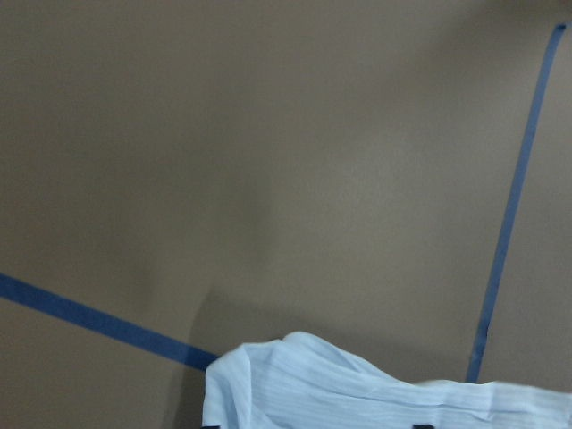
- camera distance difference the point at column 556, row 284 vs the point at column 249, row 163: 69 mm
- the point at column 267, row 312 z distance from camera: 237 mm
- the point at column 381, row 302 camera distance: 262 mm
